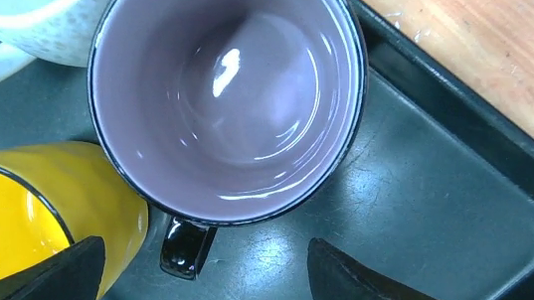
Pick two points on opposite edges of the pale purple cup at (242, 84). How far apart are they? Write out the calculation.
True size ~ 8.8 cm
Edge pixels: (106, 152), (358, 27)
Apparent size = sqrt((358 - 106)**2 + (152 - 27)**2) = 281 px
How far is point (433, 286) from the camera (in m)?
0.212
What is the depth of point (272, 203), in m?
0.125
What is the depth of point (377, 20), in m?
0.163
